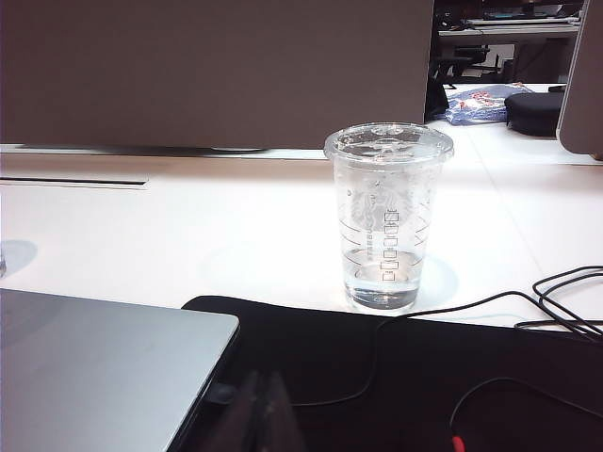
Q: how far away is the surface at 212,332 from the black mat seen at 396,347
Use inches.
A: My estimate is 5.4in.
Q: Is it more than 20in from the camera to the black mat seen at 396,347? Answer yes or no.
A: No
Q: How far into the scene is the surface at 381,37, counting from the camera? Use inches.
A: 24.1in from the camera.
Q: How far does the surface at 548,336 lie from the point of view of this shot? Use inches.
A: Its depth is about 12.7in.
Q: How far apart are the surface at 452,334 and the surface at 381,37 in real space, point to point? Use inches.
A: My estimate is 17.8in.
Q: Depth to the surface at 310,186, please. Use inches.
A: It's about 24.6in away.
Q: From the camera, how far is the surface at 452,334? Use inches.
A: Close to 12.9in.
